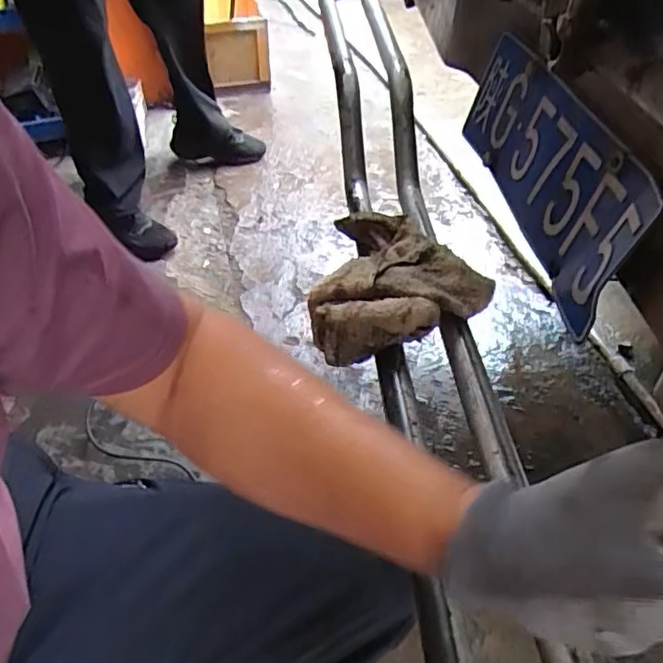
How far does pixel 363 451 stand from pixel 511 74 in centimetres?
59.6

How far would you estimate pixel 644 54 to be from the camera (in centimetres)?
37.7

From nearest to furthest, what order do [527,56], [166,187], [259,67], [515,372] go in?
[527,56] < [515,372] < [166,187] < [259,67]

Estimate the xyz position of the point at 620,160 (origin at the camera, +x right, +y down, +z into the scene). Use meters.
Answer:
(0.239, -0.141, 0.491)

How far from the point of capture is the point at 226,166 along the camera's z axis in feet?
5.867

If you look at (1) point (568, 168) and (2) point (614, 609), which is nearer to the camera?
(2) point (614, 609)

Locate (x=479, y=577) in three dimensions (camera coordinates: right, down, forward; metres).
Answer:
(0.063, 0.104, 0.251)

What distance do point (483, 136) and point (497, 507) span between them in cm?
62.4

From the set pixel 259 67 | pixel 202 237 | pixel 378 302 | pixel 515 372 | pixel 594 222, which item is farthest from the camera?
pixel 259 67

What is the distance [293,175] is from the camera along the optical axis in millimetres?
1789

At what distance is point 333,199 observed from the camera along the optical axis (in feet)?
5.458

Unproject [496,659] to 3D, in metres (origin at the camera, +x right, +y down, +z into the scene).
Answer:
(0.213, 0.422, 0.763)

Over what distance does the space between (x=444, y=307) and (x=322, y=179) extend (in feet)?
4.027

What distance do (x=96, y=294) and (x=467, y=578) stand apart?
0.224 metres

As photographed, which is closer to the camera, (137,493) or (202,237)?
(137,493)

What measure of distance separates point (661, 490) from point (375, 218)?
1.816ft

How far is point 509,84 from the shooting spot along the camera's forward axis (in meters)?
0.729

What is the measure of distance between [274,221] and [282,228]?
0.147ft

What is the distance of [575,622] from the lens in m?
0.209

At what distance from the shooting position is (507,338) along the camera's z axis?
1.228 meters

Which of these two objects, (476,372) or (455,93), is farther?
(455,93)

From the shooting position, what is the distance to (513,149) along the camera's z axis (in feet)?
2.286

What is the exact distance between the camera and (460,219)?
5.099 ft
